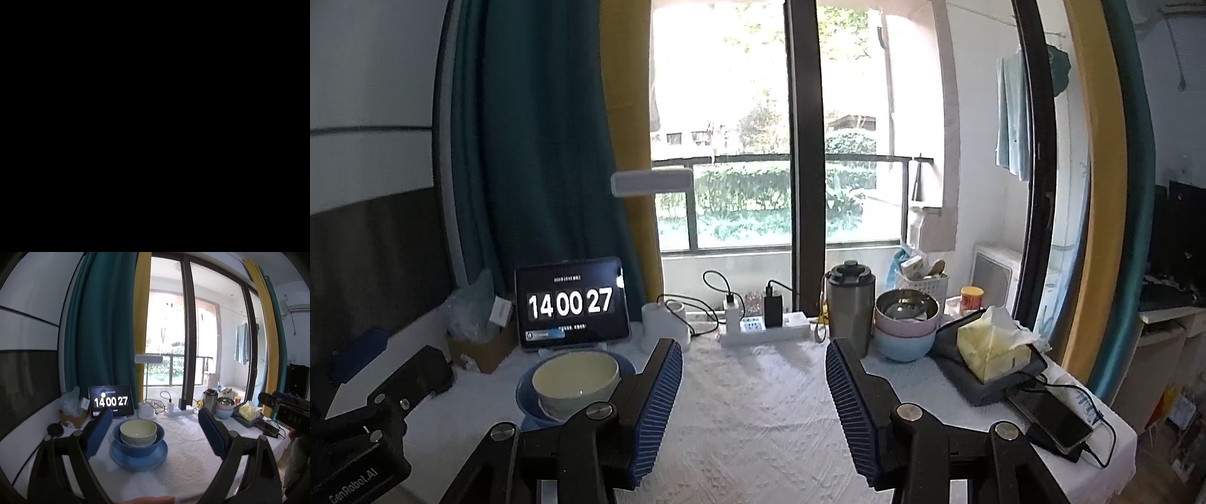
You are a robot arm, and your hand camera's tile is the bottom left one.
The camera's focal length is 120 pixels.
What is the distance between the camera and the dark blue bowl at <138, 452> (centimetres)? That's 29.3 centimetres.
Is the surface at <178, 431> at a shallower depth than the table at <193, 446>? No.
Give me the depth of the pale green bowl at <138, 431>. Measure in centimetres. It's roughly 38.2 centimetres from the lens.
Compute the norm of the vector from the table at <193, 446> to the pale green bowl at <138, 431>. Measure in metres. Roughly 0.229 metres in a straight line.
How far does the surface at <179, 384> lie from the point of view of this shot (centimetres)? Close to 241.1 centimetres.
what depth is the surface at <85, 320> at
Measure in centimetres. The surface at <85, 320> sits about 53.2 centimetres away.
